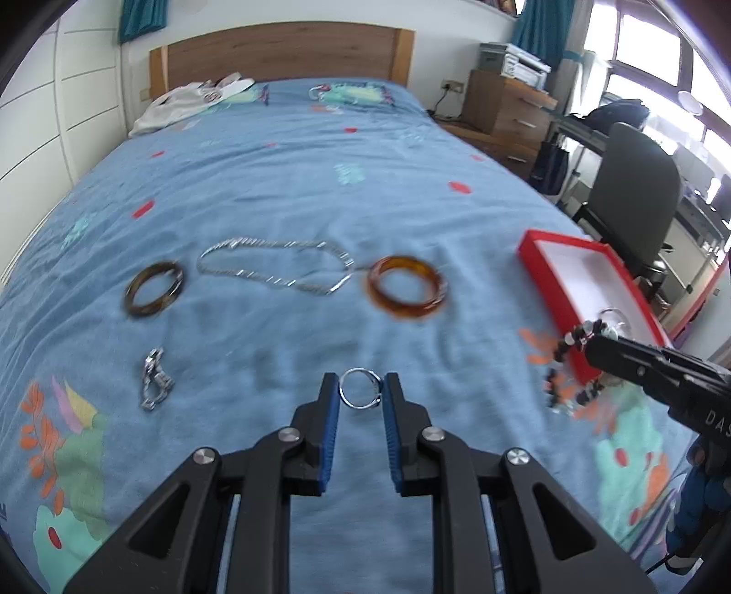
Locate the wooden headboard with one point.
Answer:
(283, 55)

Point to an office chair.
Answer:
(635, 192)

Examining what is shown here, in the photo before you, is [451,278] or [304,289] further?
[451,278]

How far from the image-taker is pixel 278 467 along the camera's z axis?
0.065 m

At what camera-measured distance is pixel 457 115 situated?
5.106 ft

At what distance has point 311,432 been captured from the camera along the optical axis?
0.268 ft

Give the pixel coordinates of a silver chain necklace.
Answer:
(274, 267)

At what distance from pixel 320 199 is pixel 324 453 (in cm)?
34.6

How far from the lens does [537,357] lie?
0.226 metres

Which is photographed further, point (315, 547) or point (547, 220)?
point (547, 220)

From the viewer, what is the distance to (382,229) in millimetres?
326

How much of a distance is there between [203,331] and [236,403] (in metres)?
0.074

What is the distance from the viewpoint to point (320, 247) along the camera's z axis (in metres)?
0.291

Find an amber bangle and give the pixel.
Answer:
(407,287)

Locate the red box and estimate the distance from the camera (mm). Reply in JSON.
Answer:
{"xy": [535, 238], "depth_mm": 320}

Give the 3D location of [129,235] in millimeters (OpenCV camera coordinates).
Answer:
(-320, -100, 278)

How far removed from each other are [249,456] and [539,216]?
21.91 inches

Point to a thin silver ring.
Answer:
(360, 387)

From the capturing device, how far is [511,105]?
3.855 feet

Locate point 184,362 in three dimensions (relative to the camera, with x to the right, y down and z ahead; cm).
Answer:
(-14.5, 4.4, 19.4)

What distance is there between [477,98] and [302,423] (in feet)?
6.654

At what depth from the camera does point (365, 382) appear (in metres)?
0.202

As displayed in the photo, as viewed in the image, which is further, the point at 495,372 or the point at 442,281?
the point at 442,281
